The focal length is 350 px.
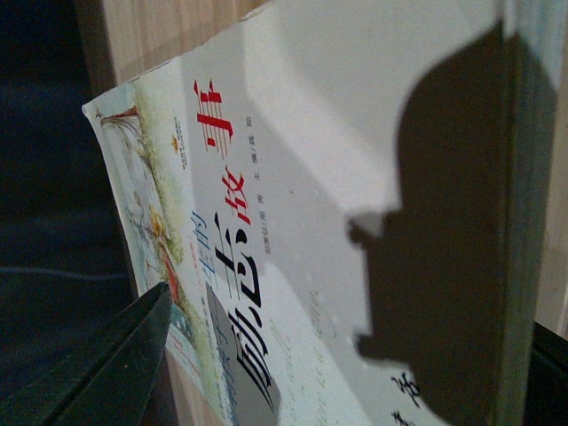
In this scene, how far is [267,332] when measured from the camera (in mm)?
92

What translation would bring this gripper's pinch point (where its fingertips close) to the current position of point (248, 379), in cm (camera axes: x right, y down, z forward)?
(-1.9, 2.9, 1.2)

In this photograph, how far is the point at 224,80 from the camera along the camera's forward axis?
8.0 cm

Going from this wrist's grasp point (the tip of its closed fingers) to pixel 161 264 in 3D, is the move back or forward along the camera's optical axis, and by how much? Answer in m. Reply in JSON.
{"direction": "forward", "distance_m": 0.063}

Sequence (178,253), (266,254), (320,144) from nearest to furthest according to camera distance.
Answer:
(320,144) < (266,254) < (178,253)

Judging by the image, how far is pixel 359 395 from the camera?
0.222ft

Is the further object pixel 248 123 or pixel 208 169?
pixel 208 169

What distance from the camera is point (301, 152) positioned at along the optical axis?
0.064m

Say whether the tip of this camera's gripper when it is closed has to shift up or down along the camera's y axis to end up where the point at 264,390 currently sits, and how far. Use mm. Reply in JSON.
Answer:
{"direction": "down", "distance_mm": 29}

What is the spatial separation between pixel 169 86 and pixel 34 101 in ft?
1.297

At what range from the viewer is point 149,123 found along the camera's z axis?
129mm

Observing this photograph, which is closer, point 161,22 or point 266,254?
point 266,254

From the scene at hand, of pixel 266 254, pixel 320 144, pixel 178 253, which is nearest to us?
pixel 320 144

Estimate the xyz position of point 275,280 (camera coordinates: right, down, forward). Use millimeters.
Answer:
(-2, 15, 82)

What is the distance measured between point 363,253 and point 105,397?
0.195ft

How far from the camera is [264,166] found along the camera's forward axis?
0.074m

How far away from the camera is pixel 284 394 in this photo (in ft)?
0.306

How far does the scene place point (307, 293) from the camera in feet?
0.240

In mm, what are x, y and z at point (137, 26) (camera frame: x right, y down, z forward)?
(-82, -107, 195)

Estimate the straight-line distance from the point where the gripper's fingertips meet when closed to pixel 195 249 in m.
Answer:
0.046

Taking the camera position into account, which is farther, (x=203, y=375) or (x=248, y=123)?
(x=203, y=375)

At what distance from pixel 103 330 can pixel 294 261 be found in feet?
0.147

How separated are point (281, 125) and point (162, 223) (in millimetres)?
95

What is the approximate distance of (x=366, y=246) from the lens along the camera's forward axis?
57 millimetres

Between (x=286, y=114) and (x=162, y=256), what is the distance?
0.113m

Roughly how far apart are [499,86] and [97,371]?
0.079 metres

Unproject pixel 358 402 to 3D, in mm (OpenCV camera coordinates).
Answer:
(14, 36, 69)
